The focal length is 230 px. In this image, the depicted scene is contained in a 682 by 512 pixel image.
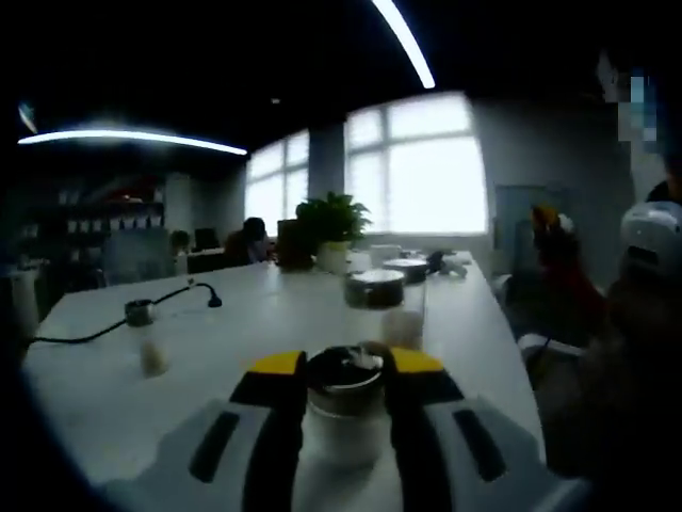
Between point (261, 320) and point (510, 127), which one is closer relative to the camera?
point (261, 320)

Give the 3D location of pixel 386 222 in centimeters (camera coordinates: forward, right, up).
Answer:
(267.7, 47.6, 38.6)

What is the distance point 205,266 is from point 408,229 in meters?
2.584

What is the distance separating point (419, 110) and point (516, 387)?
2.968 metres

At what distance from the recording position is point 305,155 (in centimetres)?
332.0

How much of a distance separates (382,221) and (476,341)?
2.502 meters

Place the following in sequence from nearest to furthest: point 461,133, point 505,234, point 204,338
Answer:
point 204,338, point 505,234, point 461,133

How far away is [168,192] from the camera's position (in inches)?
144.83

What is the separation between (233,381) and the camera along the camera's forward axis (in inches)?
7.81

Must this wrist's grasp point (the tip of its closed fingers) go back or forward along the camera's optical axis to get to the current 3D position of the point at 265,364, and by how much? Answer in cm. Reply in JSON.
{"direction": "back", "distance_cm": 2.6}

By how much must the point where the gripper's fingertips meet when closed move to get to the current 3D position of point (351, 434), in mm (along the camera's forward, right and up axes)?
(11, 6, -93)

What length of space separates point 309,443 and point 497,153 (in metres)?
2.738

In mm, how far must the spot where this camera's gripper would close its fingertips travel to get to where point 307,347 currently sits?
198

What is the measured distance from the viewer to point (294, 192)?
3.486 m

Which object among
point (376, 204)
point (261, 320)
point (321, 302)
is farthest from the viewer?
point (376, 204)

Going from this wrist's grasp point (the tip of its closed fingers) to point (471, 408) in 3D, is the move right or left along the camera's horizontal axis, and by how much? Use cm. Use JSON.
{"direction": "right", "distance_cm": 4.5}

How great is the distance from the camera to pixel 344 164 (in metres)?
2.928

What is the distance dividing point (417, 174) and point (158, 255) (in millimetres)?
2598

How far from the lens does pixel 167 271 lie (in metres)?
1.029

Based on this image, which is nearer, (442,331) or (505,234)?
(442,331)

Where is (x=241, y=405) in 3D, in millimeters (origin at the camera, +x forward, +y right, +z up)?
(61, -39, -56)

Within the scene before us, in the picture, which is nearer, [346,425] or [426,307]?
[346,425]

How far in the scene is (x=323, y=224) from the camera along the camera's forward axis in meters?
1.044

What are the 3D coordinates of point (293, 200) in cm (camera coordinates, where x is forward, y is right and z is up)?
(351.0, -87.7, 88.4)

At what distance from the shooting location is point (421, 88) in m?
2.202

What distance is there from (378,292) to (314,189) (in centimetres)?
327.2

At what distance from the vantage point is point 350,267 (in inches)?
43.38
